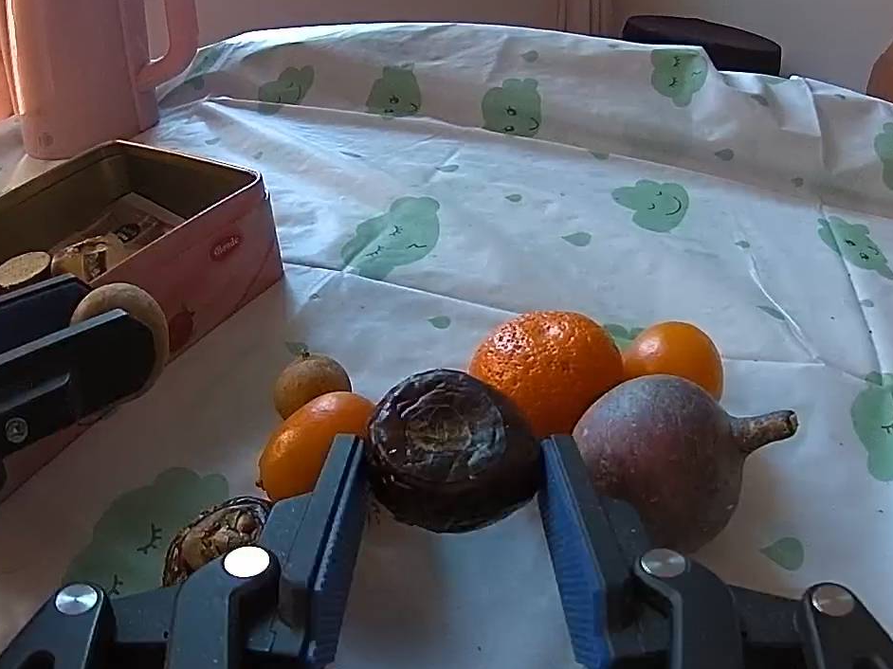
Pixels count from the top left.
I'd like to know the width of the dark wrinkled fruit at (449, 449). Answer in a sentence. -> Measured across, the dark wrinkled fruit at (449, 449) comes to 3.4cm.
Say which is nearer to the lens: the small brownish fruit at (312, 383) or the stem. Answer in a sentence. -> Of the small brownish fruit at (312, 383) and the stem, the camera is closer to the stem.
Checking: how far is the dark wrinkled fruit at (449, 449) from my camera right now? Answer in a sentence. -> In this image, the depth of the dark wrinkled fruit at (449, 449) is roughly 10.9cm.
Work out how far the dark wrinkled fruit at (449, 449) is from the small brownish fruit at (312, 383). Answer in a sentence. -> As the crow flies, the dark wrinkled fruit at (449, 449) to the small brownish fruit at (312, 383) is 7.7cm.
